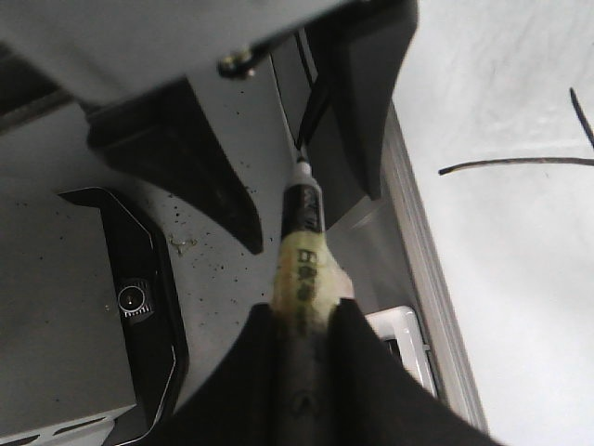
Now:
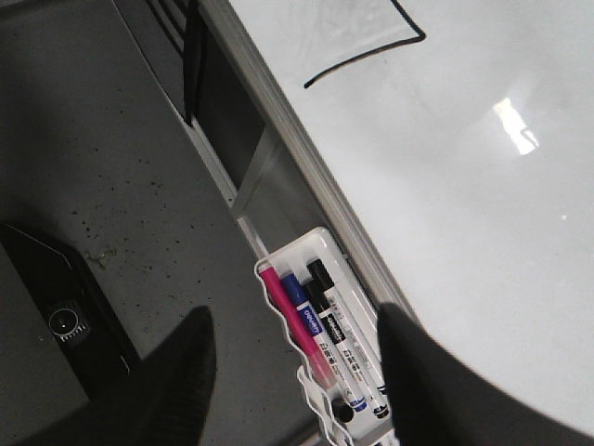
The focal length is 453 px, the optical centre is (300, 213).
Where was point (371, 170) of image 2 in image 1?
[493, 289]
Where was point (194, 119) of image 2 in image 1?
[303, 145]
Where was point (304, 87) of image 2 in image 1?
[439, 173]
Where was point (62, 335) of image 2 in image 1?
[126, 311]
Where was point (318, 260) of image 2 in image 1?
[394, 340]
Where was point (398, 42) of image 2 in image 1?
[570, 158]
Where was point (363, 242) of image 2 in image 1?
[459, 366]
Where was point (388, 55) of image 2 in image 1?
[553, 169]
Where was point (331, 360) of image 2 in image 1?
out of view
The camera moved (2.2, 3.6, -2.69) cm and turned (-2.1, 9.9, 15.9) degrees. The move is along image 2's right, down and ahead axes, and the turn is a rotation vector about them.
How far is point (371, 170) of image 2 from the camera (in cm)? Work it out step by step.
Same point in image 1: (493, 289)
Lens distortion: small
With the camera's turn undone = (493, 289) rotated by (2.1, -9.9, -15.9) degrees = (417, 226)
Disparity in y = 226 - 170 = 56 px
Pixels from centre = 226 - 213 = 13 px
Depth = (focal length * move down - pixels from centre * move ahead) / disparity = (453 * 3.6 - 13 * (-2.69)) / 56 = (1630.8 - (-34.97)) / 56 = 1665.77 / 56 = 29.7 cm
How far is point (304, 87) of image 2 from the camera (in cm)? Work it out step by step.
Same point in image 1: (439, 173)
Lens distortion: small
With the camera's turn undone = (439, 173) rotated by (2.1, -9.9, -15.9) degrees = (341, 133)
Disparity in y = 133 - 87 = 46 px
Pixels from centre = 133 - 213 = -80 px
Depth = (focal length * move down - pixels from centre * move ahead) / disparity = (453 * 3.6 - (-80) * (-2.69)) / 46 = (1630.8 - 215.2) / 46 = 1415.6 / 46 = 30.8 cm
